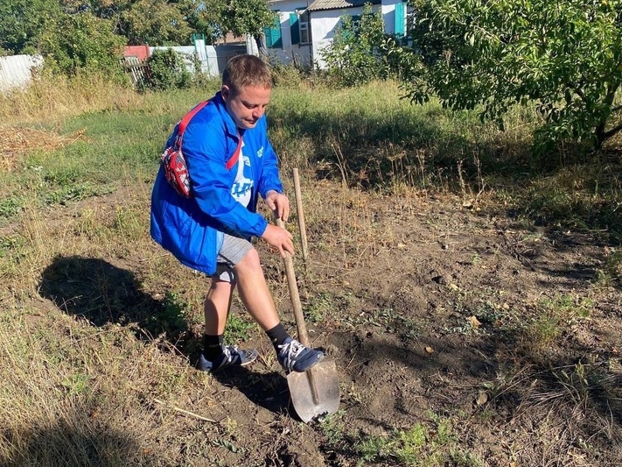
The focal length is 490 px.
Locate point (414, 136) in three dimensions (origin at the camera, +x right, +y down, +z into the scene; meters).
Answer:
(1.42, -1.34, 6.86)

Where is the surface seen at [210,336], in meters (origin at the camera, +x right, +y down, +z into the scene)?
(-0.55, 0.57, 2.71)

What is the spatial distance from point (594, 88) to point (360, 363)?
337cm

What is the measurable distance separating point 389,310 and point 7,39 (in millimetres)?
31792

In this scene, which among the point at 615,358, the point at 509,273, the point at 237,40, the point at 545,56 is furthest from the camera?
the point at 237,40

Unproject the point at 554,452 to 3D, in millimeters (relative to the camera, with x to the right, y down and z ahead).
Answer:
(1035, 932, 2100)

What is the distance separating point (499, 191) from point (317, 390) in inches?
129

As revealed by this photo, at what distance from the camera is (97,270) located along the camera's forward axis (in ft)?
13.3

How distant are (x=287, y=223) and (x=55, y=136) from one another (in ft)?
20.3

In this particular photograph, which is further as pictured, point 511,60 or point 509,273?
point 511,60

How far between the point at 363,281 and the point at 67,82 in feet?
41.3

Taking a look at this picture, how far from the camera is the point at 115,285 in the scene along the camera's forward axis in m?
3.84

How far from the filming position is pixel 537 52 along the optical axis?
4.22 meters

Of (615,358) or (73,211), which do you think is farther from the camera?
(73,211)

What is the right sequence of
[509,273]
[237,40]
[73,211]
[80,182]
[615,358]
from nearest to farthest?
[615,358] → [509,273] → [73,211] → [80,182] → [237,40]

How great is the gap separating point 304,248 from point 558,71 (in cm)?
256

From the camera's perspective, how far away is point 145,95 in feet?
45.6

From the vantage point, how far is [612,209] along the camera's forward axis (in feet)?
13.7

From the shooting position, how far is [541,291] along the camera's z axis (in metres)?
3.21

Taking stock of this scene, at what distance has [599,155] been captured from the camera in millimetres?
5160

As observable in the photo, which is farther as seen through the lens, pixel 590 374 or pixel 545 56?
pixel 545 56

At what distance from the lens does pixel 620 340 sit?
105 inches

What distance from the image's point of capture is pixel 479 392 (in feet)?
8.04
